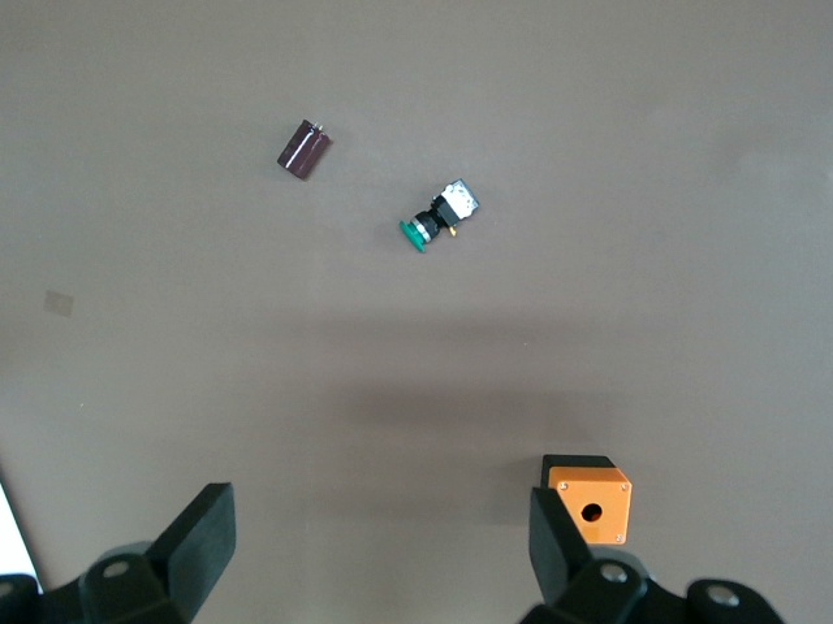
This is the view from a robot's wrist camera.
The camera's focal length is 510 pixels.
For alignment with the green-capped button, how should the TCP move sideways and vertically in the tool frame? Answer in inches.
right 1.2, up 4.4
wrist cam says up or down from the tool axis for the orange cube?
down
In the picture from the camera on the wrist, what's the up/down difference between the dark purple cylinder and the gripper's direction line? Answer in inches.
up 7.3
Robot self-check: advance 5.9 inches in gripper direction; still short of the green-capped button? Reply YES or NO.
YES.
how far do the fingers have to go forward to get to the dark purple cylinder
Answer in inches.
14.1
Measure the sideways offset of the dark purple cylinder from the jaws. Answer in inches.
left 3.9
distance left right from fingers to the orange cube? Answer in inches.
right 7.7
